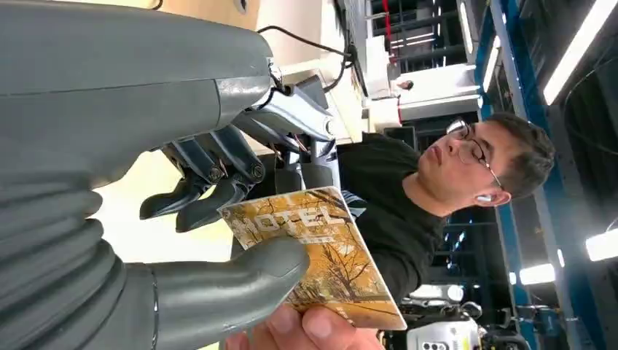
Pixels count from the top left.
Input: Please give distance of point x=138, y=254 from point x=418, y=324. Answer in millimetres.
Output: 1758 mm
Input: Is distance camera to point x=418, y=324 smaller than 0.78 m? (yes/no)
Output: no
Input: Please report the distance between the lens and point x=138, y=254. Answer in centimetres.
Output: 40 cm
